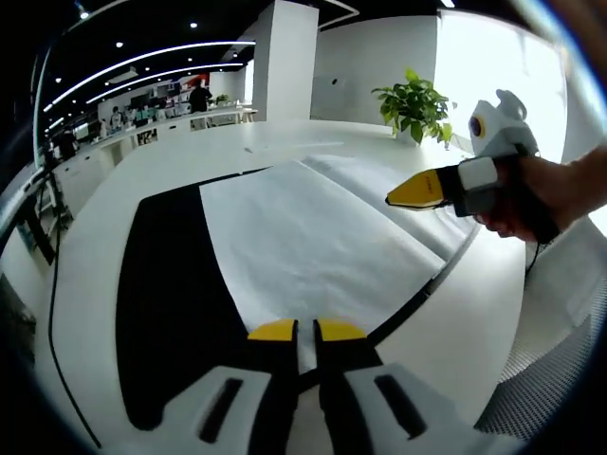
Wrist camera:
The actual distance between the spot at pixel (350, 117) and the spot at pixel (210, 70) is close to 5.153 meters.
When the spot at pixel (229, 382) and the spot at pixel (148, 163) are compared by distance to the camera, the closer is the spot at pixel (229, 382).
In this image, the spot at pixel (210, 70) is behind the spot at pixel (436, 128) by roughly 3.639 meters.
